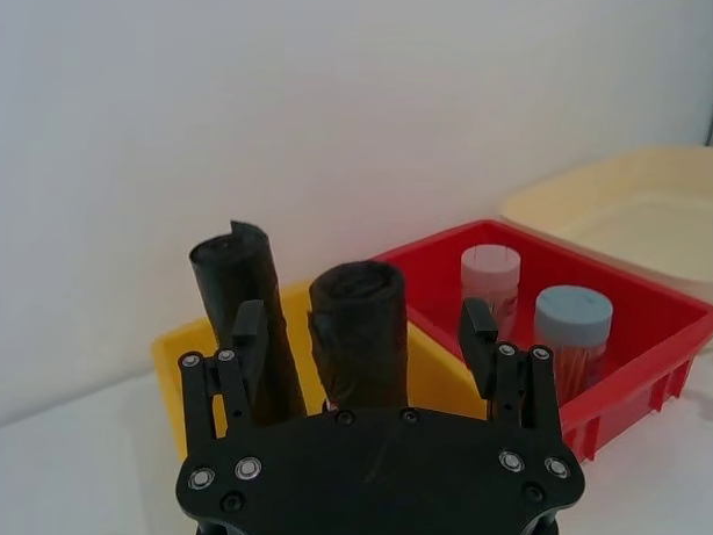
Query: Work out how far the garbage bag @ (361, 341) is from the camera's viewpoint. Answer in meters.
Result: Its depth is about 0.213 meters.
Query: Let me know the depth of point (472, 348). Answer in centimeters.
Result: The depth is 16.1 centimeters.
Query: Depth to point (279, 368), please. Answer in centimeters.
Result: Around 29.4 centimeters.
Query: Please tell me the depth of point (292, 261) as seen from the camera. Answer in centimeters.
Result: Roughly 48.3 centimeters.
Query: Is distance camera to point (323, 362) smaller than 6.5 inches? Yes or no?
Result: no
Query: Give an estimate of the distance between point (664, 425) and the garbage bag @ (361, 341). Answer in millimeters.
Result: Roughly 253 millimeters.
